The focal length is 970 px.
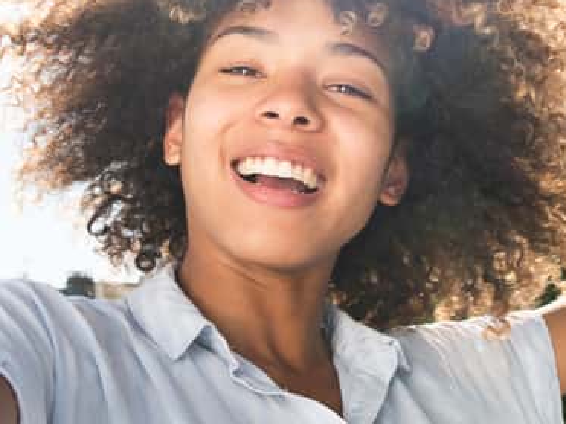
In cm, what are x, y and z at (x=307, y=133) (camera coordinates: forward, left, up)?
(183, -5, 15)

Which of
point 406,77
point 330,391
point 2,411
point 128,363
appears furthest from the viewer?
point 406,77

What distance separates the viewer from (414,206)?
2710mm

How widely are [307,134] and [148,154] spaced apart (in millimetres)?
853

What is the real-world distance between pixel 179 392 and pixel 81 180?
4.28 feet

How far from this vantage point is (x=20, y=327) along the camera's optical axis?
1.30m

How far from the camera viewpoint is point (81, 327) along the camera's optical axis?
1.46 meters

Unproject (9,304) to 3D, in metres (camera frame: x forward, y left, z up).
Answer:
(1.34, 0.35, -0.12)

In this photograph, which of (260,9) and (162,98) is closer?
(260,9)

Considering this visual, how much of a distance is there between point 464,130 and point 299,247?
1033mm

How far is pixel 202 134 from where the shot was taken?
6.14 ft

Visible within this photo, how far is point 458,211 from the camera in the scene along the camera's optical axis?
8.89ft

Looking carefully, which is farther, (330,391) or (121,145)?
(121,145)

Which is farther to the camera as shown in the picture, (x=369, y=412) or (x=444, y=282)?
(x=444, y=282)

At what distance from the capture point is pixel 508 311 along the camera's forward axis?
255 centimetres

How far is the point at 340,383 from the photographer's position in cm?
185

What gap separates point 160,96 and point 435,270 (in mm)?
866

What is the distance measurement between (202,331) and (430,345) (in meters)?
0.59

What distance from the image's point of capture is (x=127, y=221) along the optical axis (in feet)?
8.66

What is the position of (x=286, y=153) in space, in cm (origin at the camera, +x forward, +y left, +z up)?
(180, -1, 11)

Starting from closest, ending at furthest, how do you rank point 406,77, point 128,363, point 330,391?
point 128,363 < point 330,391 < point 406,77

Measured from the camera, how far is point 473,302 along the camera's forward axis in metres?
2.59

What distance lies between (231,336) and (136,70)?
3.08ft
